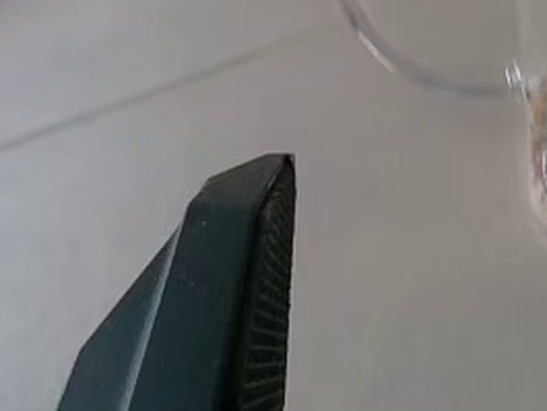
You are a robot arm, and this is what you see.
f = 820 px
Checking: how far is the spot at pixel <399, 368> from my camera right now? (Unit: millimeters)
approximately 138 millimeters
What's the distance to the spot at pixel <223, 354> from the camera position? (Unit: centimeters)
approximately 6.6 centimeters
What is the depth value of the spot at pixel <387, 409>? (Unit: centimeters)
approximately 13.2 centimeters
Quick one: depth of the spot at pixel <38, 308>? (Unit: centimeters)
approximately 18.0 centimeters
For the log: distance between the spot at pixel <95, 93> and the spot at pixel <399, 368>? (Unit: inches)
approximately 6.1 inches
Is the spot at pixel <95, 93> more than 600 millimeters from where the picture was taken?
no
